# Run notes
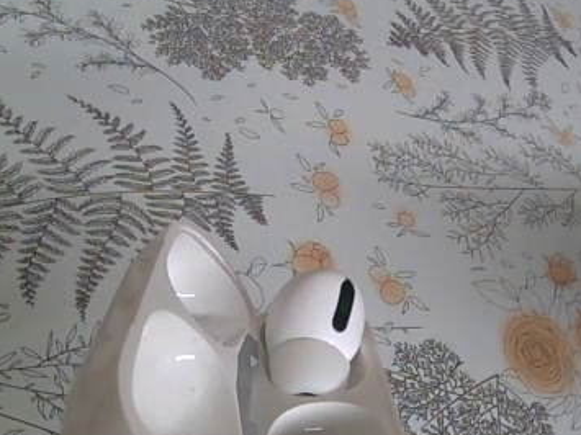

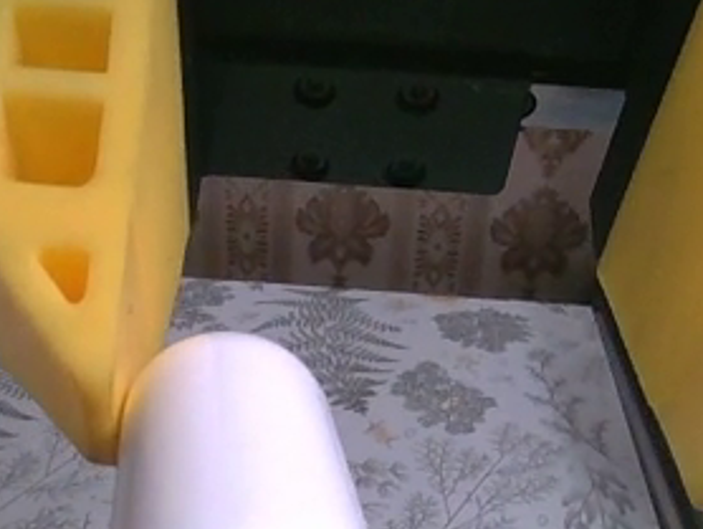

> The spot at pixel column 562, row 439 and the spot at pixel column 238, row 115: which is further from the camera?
I think the spot at pixel column 562, row 439.
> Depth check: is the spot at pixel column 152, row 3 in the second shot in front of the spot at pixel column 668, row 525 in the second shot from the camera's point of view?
Yes
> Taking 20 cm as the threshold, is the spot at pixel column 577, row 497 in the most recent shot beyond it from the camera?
Yes
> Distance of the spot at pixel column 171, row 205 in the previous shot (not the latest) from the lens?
The depth is 26.6 cm.
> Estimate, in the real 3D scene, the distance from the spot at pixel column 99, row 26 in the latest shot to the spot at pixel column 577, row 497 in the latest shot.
43.7 cm
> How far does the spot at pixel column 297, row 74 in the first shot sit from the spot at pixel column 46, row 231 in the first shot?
Straight line: 15.4 cm.
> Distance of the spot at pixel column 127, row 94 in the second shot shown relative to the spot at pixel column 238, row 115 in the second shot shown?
My estimate is 5.9 cm.
